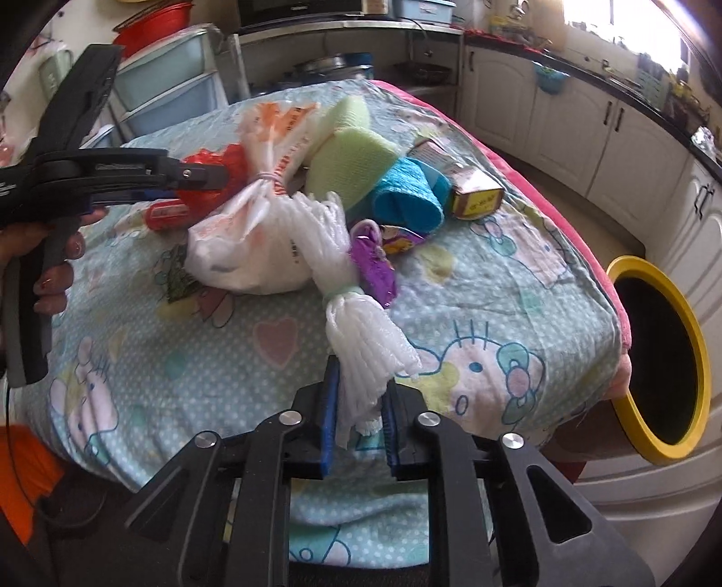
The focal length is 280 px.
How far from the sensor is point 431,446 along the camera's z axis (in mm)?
69

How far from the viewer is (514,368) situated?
0.13 metres

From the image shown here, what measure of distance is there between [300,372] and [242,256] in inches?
2.71

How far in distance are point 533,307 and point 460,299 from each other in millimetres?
52

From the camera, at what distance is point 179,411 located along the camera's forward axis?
5.06 inches

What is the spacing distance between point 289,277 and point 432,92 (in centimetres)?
142.8

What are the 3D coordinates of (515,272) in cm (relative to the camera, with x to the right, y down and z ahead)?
(11.2, -1.7, 17.5)

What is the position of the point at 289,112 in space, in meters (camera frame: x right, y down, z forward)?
(-0.054, -0.147, 0.181)

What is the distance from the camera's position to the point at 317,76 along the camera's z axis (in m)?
0.80

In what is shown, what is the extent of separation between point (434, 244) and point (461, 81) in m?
1.55

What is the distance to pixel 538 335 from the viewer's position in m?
0.14

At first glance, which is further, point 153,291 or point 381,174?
point 153,291

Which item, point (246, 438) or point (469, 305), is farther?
point (469, 305)

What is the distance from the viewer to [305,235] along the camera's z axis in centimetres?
14.1

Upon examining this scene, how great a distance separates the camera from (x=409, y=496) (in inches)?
4.87

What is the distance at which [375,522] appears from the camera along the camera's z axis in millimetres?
117

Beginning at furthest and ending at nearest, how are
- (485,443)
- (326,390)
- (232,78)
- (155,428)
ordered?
(232,78) > (155,428) > (326,390) > (485,443)

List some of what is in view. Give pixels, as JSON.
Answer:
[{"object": "bin", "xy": [654, 361]}, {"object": "white foam net", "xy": [361, 334]}]
